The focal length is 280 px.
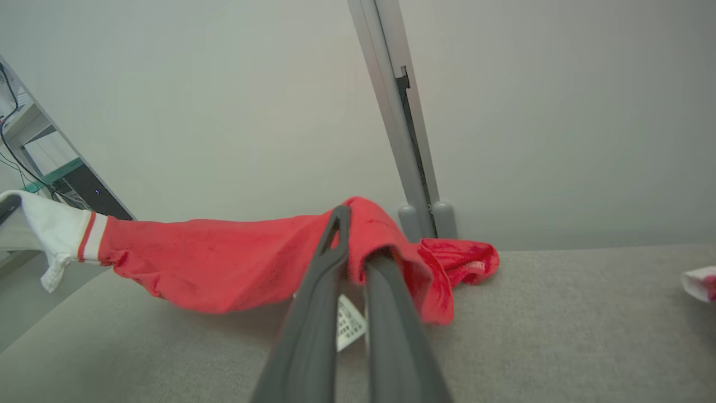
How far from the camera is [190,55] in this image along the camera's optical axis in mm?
518

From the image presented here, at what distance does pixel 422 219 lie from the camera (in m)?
0.59

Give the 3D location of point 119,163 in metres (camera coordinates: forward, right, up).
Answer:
(0.795, -0.703, 0.103)

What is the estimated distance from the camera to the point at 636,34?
32.2 cm

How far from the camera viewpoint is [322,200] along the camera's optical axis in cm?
63.2

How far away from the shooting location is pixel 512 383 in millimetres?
172

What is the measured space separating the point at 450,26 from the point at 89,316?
26.03 inches

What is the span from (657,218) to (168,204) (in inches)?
45.44

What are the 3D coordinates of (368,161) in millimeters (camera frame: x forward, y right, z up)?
(540, 24, 72)

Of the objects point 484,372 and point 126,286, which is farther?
point 126,286

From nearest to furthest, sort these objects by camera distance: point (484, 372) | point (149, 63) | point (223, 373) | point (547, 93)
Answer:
1. point (484, 372)
2. point (223, 373)
3. point (547, 93)
4. point (149, 63)

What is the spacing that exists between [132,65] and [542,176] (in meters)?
0.84

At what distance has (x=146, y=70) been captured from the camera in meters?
0.57

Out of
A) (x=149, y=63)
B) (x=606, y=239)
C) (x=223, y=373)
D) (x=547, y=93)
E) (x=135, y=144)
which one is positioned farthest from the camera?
(x=135, y=144)

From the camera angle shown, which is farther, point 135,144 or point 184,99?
point 135,144

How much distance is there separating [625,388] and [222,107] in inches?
26.52

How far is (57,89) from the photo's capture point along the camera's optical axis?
684mm

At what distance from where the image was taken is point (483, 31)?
14.56 inches

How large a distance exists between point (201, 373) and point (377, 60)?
0.46m

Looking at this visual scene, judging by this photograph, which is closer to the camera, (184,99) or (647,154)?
(647,154)

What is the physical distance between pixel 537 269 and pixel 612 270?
5.7cm

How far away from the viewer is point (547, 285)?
9.08 inches

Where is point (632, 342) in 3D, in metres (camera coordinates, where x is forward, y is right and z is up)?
(0.171, 0.183, -0.096)
